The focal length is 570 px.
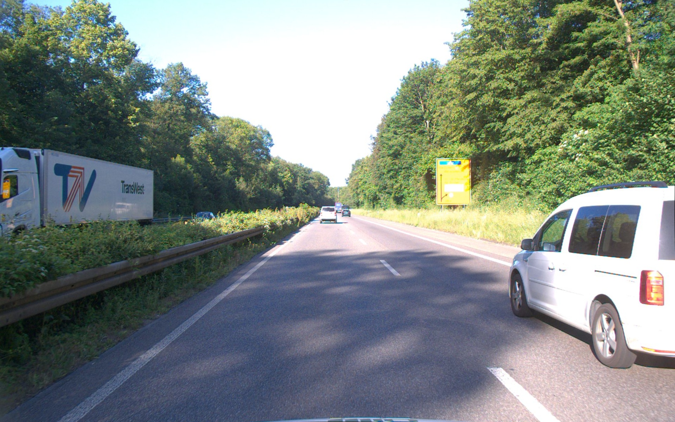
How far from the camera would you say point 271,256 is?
1822cm

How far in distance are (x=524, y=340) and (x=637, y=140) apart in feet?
60.2

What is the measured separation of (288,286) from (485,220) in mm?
21685

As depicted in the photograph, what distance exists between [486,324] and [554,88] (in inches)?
1135

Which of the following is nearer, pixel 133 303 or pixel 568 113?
pixel 133 303

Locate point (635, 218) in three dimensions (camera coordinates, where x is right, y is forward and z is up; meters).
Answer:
(2.92, 5.66, -0.11)

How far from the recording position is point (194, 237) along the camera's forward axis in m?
14.1

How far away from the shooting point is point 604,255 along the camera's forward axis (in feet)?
19.6

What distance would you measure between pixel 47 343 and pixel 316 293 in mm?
5348

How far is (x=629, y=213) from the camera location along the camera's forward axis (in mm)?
5699

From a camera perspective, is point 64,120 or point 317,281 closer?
point 317,281

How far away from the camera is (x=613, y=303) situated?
577 cm

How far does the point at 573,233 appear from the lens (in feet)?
22.9

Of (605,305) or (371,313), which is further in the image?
(371,313)

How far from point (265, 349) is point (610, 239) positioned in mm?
3848

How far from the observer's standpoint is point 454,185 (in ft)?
170

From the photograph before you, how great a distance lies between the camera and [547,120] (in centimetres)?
3308

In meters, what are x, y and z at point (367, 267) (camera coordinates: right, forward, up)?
(0.67, 15.28, -1.54)

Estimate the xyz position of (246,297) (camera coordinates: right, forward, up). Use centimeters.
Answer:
(-170, 1001, -152)

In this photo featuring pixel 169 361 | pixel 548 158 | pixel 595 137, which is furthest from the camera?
pixel 548 158

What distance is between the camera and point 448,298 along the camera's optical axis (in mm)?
10076

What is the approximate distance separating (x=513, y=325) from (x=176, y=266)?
20.5ft

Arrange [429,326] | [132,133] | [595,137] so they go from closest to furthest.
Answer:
[429,326]
[595,137]
[132,133]
